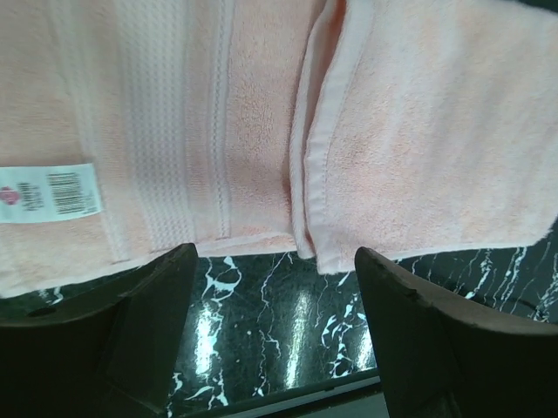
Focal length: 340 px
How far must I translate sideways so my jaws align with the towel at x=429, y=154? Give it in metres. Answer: It's 0.105 m right.
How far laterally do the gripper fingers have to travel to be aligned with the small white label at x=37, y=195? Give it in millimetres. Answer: Maybe 117 mm left.
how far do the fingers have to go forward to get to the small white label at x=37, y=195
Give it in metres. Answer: Looks like 0.030 m.
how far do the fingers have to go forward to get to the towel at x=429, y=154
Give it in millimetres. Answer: Still 102 mm.
